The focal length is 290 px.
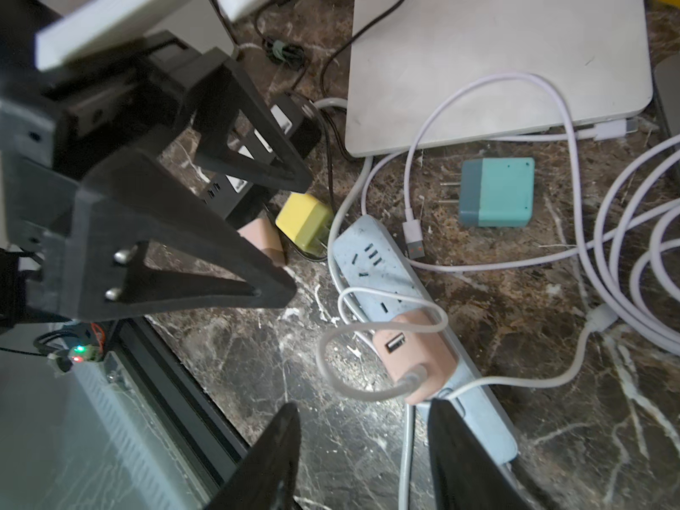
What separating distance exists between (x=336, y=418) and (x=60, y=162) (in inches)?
8.95

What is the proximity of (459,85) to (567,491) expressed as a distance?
26.8 cm

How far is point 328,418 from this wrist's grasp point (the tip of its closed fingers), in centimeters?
17.0

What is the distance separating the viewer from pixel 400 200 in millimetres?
242

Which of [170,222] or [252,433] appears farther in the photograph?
[252,433]

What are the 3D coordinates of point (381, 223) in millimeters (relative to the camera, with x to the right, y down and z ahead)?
(34, -23, 225)

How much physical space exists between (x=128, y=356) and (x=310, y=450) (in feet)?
0.909

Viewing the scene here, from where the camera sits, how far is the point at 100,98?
0.352 feet

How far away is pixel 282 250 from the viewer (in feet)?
0.936

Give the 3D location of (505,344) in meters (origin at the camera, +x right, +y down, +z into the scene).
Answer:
(0.116, 0.058, 0.190)

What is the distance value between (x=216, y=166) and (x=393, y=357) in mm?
161

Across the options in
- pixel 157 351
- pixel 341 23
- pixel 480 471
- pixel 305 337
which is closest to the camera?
pixel 480 471

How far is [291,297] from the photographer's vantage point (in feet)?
0.454

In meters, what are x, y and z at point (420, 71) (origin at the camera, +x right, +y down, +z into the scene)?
(0.068, -0.143, 0.233)

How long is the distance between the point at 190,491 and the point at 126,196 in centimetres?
32.3

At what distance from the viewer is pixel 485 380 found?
170 millimetres

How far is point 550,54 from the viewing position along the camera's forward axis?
0.620ft

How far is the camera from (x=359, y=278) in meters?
0.217

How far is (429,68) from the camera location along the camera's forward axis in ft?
0.752

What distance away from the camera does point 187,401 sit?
1.059ft

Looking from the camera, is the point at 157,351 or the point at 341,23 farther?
the point at 157,351

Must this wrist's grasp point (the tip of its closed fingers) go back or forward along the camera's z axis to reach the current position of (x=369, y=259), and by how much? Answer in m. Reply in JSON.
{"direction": "forward", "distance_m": 0.120}

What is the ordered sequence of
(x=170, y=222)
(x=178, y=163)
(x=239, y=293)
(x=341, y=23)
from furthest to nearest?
(x=178, y=163)
(x=341, y=23)
(x=239, y=293)
(x=170, y=222)

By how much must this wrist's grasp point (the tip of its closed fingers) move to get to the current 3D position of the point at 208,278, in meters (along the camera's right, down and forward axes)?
(-0.067, -0.041, 0.039)

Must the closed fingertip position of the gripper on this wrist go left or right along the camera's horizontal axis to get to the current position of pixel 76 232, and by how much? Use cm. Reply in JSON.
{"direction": "left", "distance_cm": 8.7}

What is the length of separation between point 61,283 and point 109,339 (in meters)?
0.357

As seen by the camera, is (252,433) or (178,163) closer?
(252,433)
